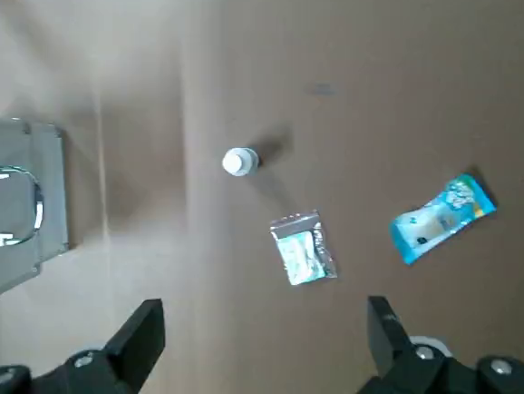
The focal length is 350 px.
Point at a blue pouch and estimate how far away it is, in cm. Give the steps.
Pixel: (420, 230)
Edges: (395, 244), (482, 189)
Span in the image = √((482 - 395)² + (244 - 189)²) = 103 px
Physical span ≈ 17.0 cm
Depth = focal length × physical span / span in the image = 350 × 17.0 / 103 = 57.8 cm
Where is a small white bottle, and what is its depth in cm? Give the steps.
Pixel: (241, 162)
Edges: (240, 147), (240, 175)
Span in the image = 175 - 147 = 28 px
Physical span ≈ 4.6 cm
Depth = focal length × physical span / span in the image = 350 × 4.6 / 28 = 57.5 cm
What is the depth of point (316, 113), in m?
0.612
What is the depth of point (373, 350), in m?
0.128
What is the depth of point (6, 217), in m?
0.549
